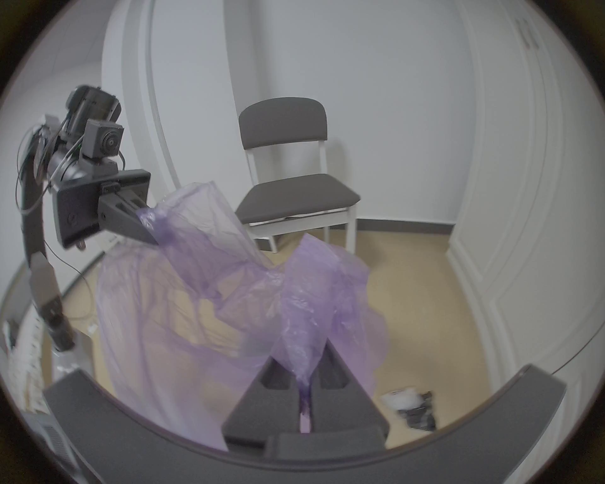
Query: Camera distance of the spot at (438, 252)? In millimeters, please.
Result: I'd say 795 mm.
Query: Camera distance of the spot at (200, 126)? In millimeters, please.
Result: I'd say 666 mm.
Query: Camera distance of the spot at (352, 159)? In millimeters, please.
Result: I'd say 837 mm.
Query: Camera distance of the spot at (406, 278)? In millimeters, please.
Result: I'd say 700 mm.
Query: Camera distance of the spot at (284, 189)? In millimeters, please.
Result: I'd say 589 mm.
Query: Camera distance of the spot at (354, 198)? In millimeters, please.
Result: I'd say 456 mm.
